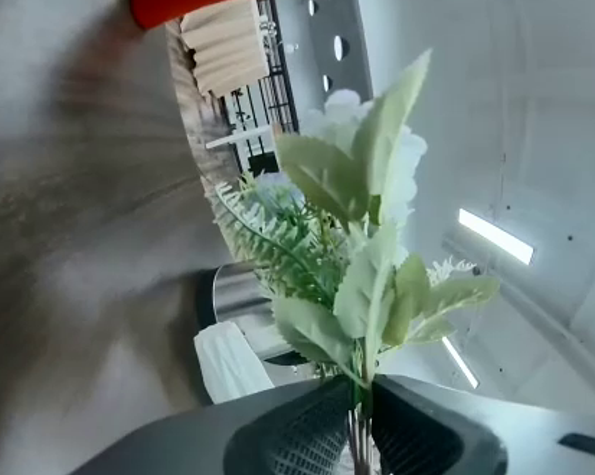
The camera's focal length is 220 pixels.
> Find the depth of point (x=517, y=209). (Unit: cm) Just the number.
188
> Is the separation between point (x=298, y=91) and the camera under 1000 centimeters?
Yes.
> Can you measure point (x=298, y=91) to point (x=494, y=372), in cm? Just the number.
869
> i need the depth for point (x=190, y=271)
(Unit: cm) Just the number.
28
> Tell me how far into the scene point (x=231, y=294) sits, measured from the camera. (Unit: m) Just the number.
0.27
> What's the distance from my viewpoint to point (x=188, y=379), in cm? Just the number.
20
